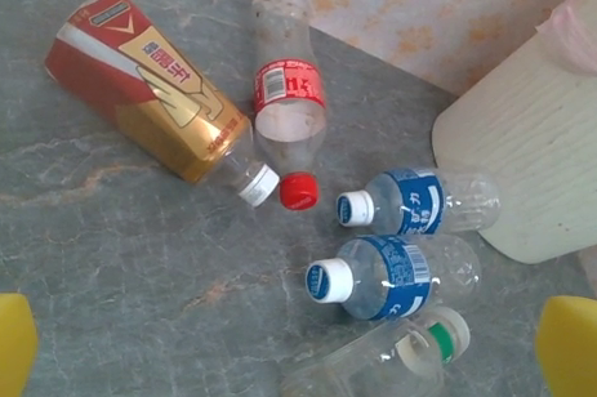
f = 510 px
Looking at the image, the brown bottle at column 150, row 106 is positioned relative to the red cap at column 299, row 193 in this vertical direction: up.
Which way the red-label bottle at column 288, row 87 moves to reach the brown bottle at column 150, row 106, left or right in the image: left.
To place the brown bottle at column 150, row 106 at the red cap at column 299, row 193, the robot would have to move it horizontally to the right in the image.
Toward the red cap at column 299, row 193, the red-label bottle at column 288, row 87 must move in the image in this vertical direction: down.
